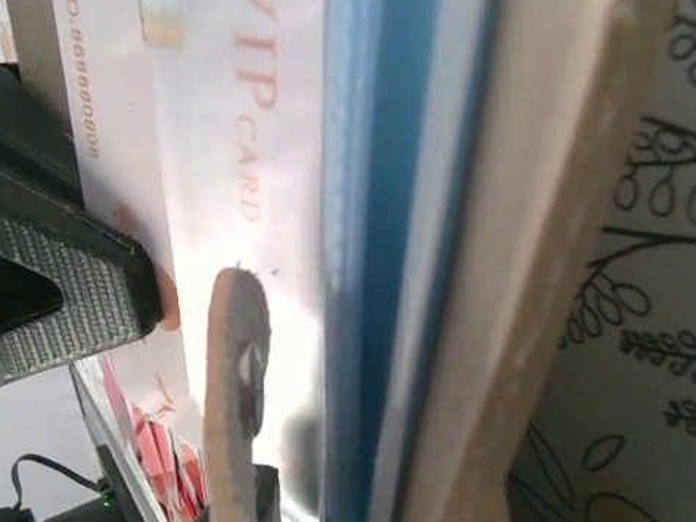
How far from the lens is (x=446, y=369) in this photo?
0.061 m

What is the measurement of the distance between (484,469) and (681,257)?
27 mm

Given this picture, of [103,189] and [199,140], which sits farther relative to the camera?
[103,189]

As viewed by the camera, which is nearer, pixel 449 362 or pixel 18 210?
pixel 449 362

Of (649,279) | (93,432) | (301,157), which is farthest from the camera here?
(93,432)

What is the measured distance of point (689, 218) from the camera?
48 mm

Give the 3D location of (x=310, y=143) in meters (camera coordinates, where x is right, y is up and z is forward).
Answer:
(-0.004, 0.013, 0.071)

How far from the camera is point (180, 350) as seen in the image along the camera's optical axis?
0.355 feet

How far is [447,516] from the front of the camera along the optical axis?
6.5cm

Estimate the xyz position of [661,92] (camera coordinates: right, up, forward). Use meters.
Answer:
(0.023, 0.012, 0.047)

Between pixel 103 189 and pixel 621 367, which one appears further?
pixel 103 189

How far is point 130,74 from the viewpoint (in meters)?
0.093

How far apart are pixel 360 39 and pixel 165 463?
273mm

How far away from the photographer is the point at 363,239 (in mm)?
65

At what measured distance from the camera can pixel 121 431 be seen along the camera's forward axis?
461 millimetres

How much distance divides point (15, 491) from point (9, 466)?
3.4 cm

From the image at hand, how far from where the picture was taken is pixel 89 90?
0.101 metres

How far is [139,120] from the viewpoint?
3.74 inches

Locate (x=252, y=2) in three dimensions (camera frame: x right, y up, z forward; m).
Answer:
(-0.011, 0.029, 0.070)

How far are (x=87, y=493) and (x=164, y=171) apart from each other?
852mm

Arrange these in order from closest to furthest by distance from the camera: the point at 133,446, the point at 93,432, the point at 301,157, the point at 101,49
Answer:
the point at 301,157
the point at 101,49
the point at 133,446
the point at 93,432

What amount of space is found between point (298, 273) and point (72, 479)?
850 mm

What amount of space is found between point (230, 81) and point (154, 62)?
0.017 m
